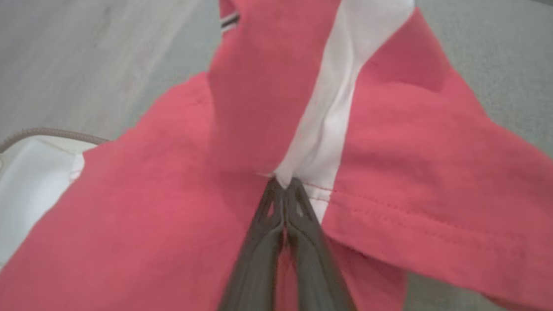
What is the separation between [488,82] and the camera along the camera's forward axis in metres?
0.151

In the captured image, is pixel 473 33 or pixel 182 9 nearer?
pixel 473 33

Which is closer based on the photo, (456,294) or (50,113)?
(456,294)

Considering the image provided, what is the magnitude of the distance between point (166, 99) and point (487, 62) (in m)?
0.210

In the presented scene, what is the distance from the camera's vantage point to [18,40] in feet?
2.365

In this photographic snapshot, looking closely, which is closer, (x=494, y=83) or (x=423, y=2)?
(x=494, y=83)

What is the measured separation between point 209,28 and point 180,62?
0.128 ft

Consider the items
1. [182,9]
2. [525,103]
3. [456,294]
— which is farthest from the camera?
[182,9]

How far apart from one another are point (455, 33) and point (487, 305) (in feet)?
0.592

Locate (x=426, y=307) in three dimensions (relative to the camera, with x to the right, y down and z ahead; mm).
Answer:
(66, 67, 100)

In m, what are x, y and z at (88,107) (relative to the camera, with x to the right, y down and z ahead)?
(-0.471, -0.121, 0.610)

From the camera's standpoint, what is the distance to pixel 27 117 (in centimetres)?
60.2

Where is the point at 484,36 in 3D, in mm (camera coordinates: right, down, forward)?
(155, -89, 172)

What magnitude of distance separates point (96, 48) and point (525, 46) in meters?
0.902

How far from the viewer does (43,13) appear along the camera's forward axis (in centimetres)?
76.9

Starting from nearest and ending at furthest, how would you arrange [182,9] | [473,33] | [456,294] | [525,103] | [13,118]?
[456,294], [525,103], [473,33], [13,118], [182,9]

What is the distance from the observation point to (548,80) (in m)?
0.151

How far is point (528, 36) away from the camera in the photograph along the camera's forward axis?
0.172m

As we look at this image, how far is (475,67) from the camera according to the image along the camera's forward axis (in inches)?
6.19

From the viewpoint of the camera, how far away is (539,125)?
0.444ft

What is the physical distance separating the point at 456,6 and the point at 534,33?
6.3cm

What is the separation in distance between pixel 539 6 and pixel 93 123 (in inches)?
31.01

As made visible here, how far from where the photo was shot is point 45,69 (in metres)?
0.667
